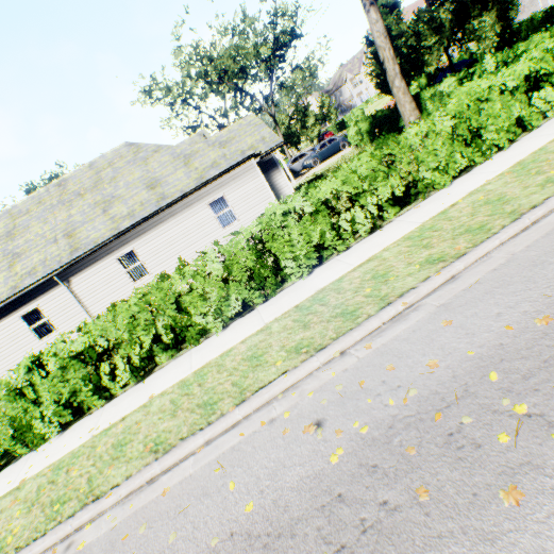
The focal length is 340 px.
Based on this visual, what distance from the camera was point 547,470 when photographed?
8.76ft

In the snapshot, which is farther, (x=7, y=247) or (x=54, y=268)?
(x=7, y=247)

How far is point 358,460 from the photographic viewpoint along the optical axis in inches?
139

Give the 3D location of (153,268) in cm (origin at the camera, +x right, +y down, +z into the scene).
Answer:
(-601, -46, 1635)

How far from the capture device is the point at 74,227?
1635cm

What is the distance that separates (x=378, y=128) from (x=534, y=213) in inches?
758

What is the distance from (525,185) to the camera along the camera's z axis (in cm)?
638

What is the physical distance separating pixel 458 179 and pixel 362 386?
6653 millimetres

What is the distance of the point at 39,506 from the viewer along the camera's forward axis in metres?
5.59

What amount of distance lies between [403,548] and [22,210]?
22.4 metres

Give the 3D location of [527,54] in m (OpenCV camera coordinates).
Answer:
(6.86, -6.11, 9.07)

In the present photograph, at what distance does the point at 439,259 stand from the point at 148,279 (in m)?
13.9

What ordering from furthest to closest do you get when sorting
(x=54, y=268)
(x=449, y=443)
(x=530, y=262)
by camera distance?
(x=54, y=268) → (x=530, y=262) → (x=449, y=443)

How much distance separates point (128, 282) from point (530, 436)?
16.2m

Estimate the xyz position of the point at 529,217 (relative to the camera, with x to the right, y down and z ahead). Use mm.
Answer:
(3962, -960, 5420)

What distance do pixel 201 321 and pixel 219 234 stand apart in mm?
9513

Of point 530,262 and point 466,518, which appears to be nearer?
point 466,518

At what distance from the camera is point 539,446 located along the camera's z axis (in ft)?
9.27

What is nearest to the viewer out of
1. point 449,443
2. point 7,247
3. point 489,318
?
point 449,443

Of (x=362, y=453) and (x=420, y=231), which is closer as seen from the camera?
(x=362, y=453)

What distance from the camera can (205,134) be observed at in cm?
2865

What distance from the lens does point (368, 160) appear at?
27.0 feet

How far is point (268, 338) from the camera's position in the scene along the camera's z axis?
21.2 feet
